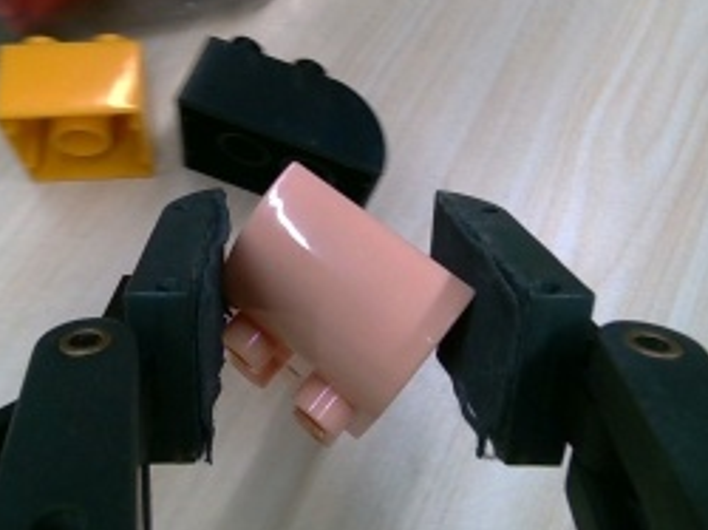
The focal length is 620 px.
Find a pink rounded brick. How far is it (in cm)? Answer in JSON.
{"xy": [341, 290], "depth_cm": 9.0}
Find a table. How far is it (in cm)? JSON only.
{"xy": [666, 58], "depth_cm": 18.9}
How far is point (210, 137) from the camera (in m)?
0.144
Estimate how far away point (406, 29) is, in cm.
18.6
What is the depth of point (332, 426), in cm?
9.3
